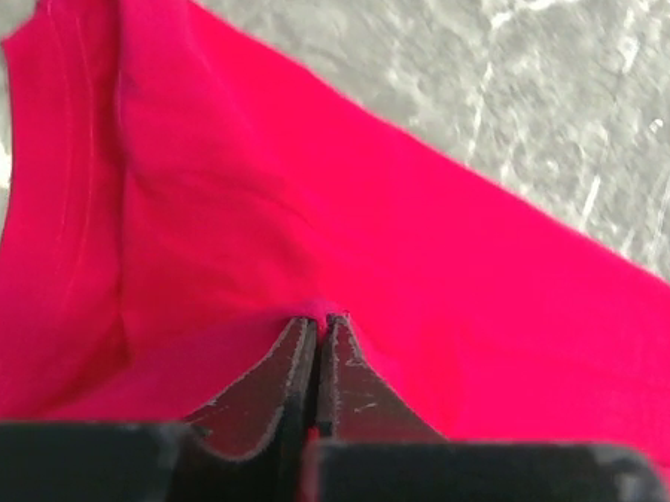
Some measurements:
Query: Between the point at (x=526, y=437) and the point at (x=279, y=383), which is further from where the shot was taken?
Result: the point at (x=526, y=437)
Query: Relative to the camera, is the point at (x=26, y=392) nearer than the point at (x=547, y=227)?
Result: yes
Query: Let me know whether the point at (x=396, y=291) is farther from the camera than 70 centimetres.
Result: no
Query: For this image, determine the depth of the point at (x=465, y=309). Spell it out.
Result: thirty-three centimetres
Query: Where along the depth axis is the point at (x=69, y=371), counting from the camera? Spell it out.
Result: twenty-one centimetres
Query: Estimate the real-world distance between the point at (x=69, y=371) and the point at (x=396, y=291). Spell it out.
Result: sixteen centimetres
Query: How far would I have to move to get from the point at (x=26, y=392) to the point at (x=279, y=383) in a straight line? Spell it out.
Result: fifteen centimetres
